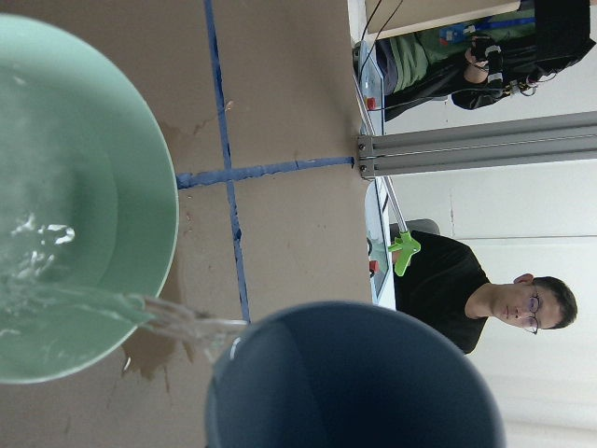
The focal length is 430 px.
the bowl at x=159, y=186 camera depth ... 0.200 meters
point x=355, y=387 compared to point x=295, y=292, nearer ... Point x=355, y=387
which farther point x=513, y=220 or the cup at x=354, y=384 ... Point x=513, y=220
range to point x=252, y=97 ... 0.367 meters
spatial distance the bowl at x=159, y=186 to the cup at x=354, y=384 ... 0.123 meters
distance camera to point x=55, y=172 ... 0.185 meters
3D dist point x=513, y=220 to point x=74, y=84 ... 2.528 meters
depth to point x=354, y=275 ... 0.630 meters
